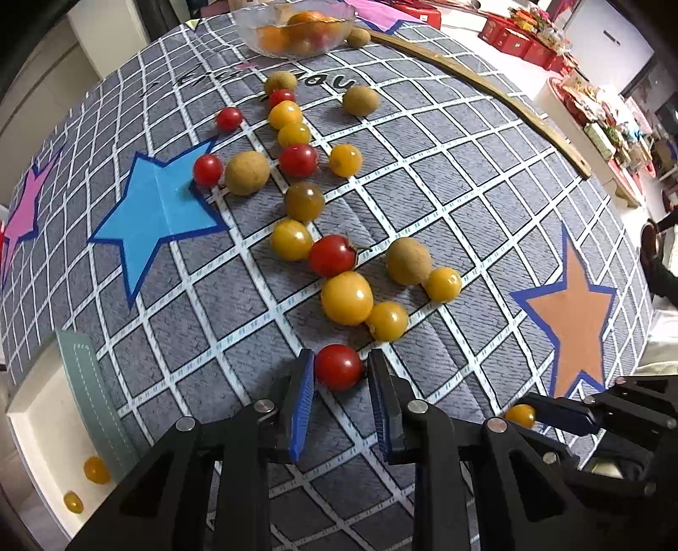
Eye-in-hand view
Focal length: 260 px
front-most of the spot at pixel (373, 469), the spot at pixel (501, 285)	the spot at pixel (373, 469)
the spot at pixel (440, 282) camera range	5.0 in
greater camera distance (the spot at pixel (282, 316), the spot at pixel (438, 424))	the spot at pixel (282, 316)
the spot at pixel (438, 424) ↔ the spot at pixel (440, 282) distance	3.1 in
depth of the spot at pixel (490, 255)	5.8 in
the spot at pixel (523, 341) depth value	5.4 in
